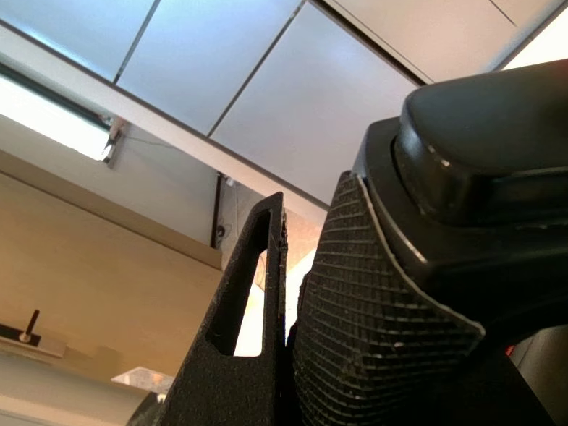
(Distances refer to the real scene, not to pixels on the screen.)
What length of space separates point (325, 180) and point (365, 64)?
0.510 meters

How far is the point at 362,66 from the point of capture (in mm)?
1659

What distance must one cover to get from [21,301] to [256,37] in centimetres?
183.1

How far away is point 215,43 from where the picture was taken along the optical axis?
1.506 meters

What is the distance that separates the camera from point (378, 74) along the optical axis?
5.518 feet

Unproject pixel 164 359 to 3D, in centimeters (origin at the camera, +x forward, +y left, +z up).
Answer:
(269.1, 69.6, -85.8)

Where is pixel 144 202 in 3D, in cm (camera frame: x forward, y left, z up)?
(370.1, 109.8, 7.4)

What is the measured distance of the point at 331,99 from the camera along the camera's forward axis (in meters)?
1.723

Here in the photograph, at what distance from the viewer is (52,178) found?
3.013 m

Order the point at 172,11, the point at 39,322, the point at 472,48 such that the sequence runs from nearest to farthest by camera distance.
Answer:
the point at 172,11 → the point at 472,48 → the point at 39,322

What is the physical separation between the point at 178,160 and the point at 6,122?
1398 mm

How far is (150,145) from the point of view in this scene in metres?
4.176

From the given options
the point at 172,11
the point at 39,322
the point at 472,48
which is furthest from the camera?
the point at 39,322

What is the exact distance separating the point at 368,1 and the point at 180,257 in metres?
2.196

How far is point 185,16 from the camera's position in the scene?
1444mm

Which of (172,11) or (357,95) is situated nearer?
(172,11)

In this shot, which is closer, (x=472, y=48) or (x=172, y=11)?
(x=172, y=11)

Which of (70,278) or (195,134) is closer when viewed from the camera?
(195,134)

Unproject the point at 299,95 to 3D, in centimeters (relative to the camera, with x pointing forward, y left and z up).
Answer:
(169.6, -5.6, 41.8)

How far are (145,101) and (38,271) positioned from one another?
1.429 meters

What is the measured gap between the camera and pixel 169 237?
333.3cm

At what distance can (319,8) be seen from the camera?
1505 mm

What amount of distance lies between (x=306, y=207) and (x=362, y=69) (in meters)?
0.650
